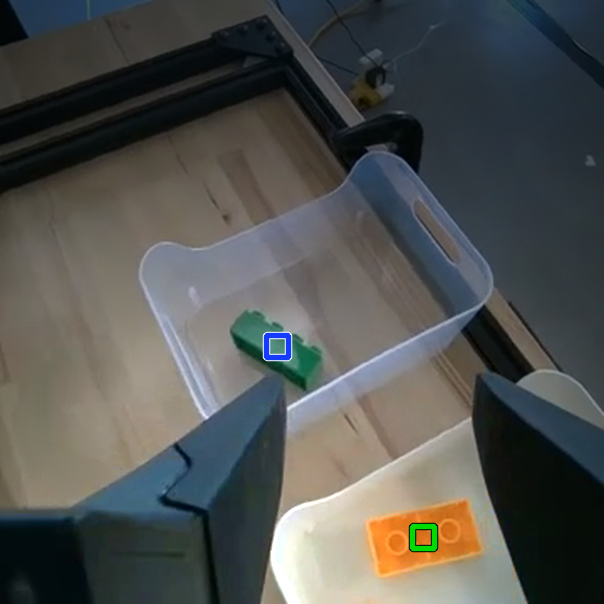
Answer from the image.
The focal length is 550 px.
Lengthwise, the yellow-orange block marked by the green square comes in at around 6.5 cm.
